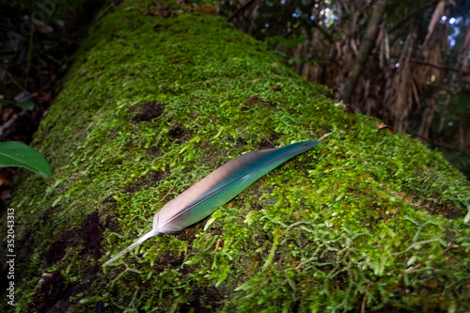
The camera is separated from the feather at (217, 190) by 0.155 m.
